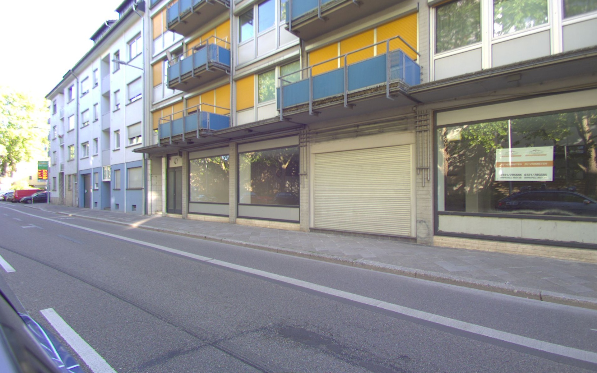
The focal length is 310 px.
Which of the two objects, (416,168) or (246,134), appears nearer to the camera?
(416,168)

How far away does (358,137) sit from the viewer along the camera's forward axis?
9.23 metres

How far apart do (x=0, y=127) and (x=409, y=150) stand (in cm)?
9747

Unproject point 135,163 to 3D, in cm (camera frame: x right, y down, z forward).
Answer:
(-1026, -135, 2005)

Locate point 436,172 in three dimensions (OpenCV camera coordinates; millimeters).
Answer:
(3572, -302, 7797)

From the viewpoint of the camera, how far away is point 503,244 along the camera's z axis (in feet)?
22.4

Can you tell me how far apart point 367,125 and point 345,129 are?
748 millimetres

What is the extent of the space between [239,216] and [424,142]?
796cm

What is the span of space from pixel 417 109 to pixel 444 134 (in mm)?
1029

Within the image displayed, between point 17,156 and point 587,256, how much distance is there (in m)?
102

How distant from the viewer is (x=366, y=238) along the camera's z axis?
907 centimetres

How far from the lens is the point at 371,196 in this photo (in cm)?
896

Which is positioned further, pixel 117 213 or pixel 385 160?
pixel 117 213

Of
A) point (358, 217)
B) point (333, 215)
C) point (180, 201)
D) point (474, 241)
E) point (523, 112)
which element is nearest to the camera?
point (523, 112)

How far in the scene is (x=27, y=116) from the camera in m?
76.1

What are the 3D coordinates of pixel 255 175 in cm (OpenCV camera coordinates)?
(-239, -59, 1918)

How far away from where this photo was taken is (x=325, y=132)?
10131mm

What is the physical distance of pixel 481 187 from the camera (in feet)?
39.0

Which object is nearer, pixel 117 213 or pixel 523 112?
pixel 523 112

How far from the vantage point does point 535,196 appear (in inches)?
689

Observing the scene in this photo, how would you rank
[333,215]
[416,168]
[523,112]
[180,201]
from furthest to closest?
[180,201]
[333,215]
[416,168]
[523,112]

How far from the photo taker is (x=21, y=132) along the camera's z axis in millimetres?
72224

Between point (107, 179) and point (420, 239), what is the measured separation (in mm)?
23864
